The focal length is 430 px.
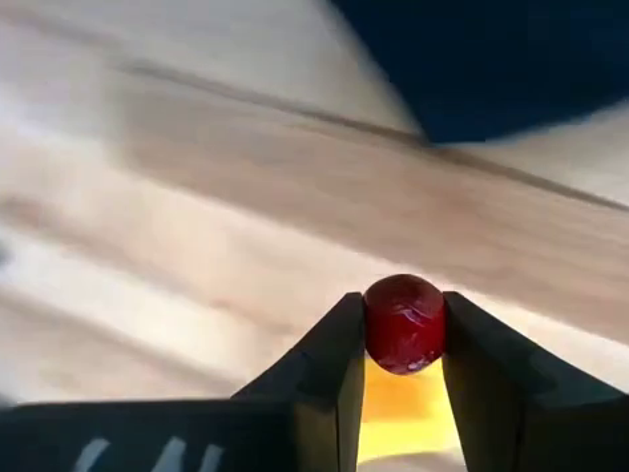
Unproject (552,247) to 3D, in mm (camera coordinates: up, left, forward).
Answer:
(-4, -73, 124)

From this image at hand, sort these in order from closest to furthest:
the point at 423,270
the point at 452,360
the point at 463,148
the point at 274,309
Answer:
the point at 452,360, the point at 463,148, the point at 423,270, the point at 274,309

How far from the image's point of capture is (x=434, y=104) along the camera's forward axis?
0.356 ft

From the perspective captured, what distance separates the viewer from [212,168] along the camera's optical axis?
0.492ft

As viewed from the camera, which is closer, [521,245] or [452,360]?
[452,360]

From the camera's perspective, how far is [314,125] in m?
0.131

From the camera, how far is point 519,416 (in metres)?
0.057

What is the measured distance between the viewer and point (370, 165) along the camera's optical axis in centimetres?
13.1

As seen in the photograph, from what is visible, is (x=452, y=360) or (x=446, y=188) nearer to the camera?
(x=452, y=360)

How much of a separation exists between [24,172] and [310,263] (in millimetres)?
117

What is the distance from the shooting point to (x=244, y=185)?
5.87 inches

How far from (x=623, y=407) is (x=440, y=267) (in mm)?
104

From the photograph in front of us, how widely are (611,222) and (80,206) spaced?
18.7cm

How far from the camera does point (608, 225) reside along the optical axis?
115 millimetres

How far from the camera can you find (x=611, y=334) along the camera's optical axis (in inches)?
5.17

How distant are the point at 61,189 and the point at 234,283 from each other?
0.075 m

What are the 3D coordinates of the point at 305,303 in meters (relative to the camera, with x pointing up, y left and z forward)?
(-0.026, 0.003, 0.166)

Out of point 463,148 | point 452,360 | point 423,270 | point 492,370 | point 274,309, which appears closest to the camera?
point 492,370

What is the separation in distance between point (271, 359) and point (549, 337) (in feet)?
0.364

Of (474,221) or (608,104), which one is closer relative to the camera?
(608,104)

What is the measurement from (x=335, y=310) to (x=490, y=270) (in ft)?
0.222

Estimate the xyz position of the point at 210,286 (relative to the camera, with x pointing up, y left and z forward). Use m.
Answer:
(-0.020, 0.040, 0.177)

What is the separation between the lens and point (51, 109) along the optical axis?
160 mm
